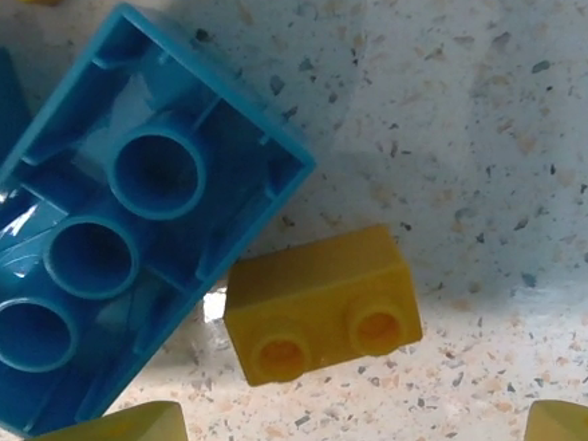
Quick one: depth of the upturned blue brick at pixel (98,254)?
Answer:
It's about 8.4 centimetres away.
What's the length of the vector from the upturned blue brick at pixel (98,254) to pixel (470,173)?
Answer:
approx 6.7 centimetres
What's the distance from my viewpoint to the small yellow brick at pixel (323,321)?
Answer:
Approximately 8.7 centimetres.
